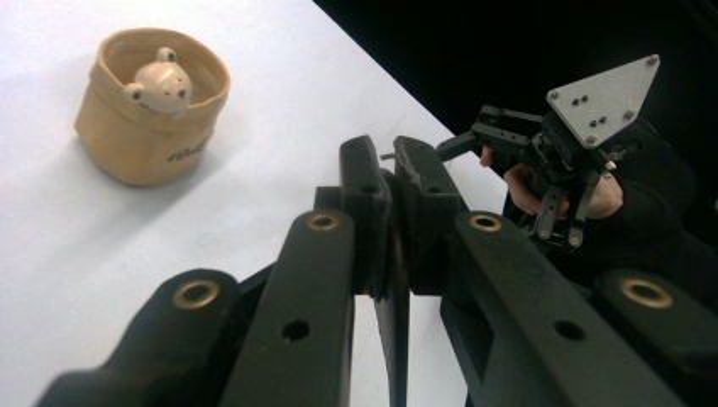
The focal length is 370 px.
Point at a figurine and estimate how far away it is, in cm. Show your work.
Position in the image: (160, 89)
Endpoints: (146, 106), (182, 70)
Span in pixels = √((182 - 146)² + (106 - 70)²) = 51 px
Real span ≈ 2.7 cm
Distance = focal length · real span / span in pixels = 370 · 2.7 / 51 = 19.6 cm
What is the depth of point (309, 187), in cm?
34.8
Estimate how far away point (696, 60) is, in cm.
90.5
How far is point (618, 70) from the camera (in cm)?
26.1
